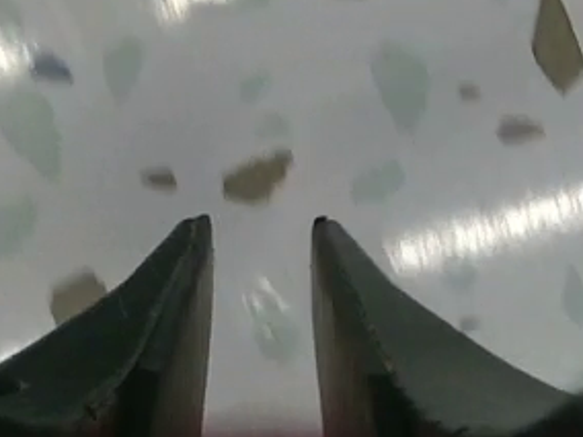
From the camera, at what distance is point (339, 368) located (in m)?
0.106

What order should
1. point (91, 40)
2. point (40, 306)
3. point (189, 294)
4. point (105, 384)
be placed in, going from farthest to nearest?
1. point (40, 306)
2. point (91, 40)
3. point (189, 294)
4. point (105, 384)

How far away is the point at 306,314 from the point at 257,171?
40 millimetres

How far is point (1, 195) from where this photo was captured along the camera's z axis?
19.9cm

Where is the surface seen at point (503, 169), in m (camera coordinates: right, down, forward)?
(0.052, -0.012, 0.200)

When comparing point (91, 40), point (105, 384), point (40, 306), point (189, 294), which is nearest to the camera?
point (105, 384)

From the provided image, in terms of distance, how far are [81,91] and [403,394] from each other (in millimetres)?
142

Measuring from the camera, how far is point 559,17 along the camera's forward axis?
18.9 cm

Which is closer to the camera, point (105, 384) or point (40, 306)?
point (105, 384)

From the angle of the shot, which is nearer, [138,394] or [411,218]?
[138,394]

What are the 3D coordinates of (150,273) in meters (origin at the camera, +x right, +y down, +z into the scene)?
(-0.019, 0.008, 0.112)

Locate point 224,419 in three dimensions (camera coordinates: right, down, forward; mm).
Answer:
(-18, 53, 219)

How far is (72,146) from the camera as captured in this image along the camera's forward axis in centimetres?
19.6

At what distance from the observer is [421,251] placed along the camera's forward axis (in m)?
0.206

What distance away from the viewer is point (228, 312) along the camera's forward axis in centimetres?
21.0

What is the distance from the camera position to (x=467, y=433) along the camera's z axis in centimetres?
4.4

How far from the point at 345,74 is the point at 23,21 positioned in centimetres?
7.8

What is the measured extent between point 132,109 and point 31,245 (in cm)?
4.4

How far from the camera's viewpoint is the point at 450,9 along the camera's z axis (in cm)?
18.8

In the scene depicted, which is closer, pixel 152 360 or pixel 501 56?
pixel 152 360

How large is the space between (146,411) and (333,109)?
129 mm

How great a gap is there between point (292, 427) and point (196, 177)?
0.239ft

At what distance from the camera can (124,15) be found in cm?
18.6
